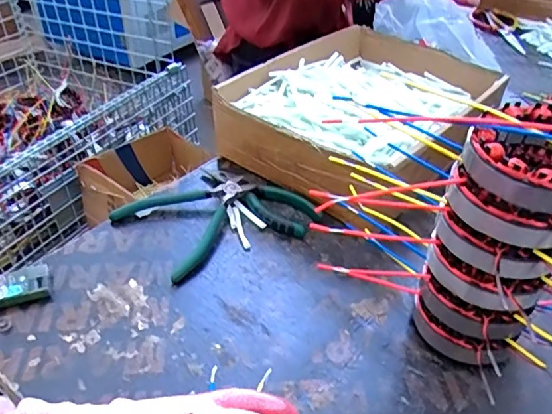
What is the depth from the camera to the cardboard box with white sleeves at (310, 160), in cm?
64.5
